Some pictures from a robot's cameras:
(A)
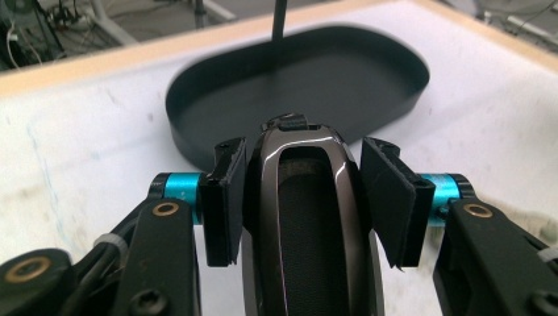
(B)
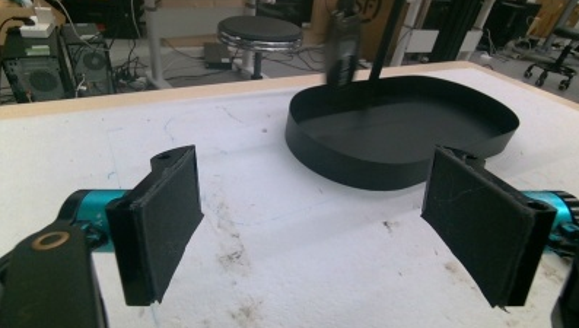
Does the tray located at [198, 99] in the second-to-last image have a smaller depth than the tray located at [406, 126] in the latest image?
yes
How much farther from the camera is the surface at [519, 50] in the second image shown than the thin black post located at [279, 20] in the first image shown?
332.8 cm
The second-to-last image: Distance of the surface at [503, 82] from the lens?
about 40.2 cm
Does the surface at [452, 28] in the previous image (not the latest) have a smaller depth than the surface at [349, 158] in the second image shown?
no
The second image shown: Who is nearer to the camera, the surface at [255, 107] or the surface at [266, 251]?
the surface at [266, 251]
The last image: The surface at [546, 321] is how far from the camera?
about 19.2 cm
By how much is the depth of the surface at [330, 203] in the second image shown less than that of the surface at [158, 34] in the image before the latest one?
130.8 cm
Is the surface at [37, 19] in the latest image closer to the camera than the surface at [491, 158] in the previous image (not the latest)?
no
